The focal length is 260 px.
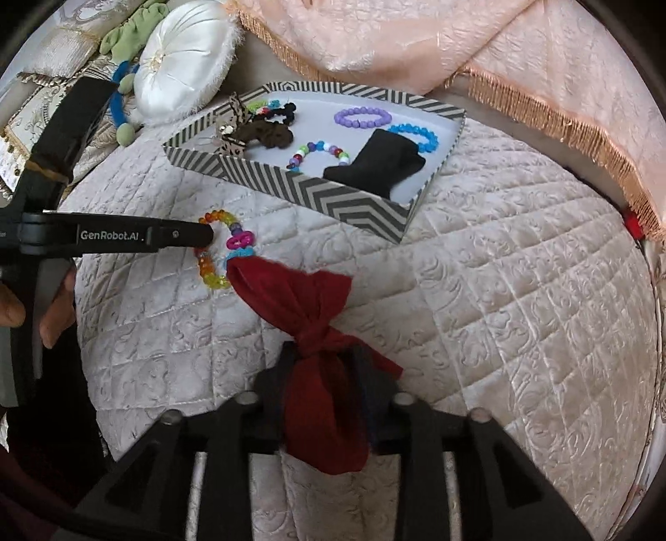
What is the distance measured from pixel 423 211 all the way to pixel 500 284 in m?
0.082

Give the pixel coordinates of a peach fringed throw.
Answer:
[458,42]

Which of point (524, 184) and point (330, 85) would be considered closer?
point (524, 184)

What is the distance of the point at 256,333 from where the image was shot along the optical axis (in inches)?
5.64

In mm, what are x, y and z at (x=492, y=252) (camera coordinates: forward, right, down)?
(157, 126, -23)

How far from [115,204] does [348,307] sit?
0.358 metres

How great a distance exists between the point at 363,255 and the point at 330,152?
0.431 feet

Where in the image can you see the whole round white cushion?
[183,63]

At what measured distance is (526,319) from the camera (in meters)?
0.128

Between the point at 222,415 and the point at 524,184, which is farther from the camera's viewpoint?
the point at 524,184

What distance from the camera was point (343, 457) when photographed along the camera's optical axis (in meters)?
0.082

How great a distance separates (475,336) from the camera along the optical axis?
129 mm

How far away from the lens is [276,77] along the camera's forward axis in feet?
1.417

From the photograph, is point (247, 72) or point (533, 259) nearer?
point (533, 259)

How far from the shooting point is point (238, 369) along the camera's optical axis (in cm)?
13.2

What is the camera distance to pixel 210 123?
11.72 inches

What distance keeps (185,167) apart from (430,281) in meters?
0.308

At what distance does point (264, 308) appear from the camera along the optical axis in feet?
0.415

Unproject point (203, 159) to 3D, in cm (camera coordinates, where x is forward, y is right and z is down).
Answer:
(22.0, -12.2, -12.9)

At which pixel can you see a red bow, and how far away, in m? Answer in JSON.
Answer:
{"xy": [300, 296], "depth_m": 0.128}
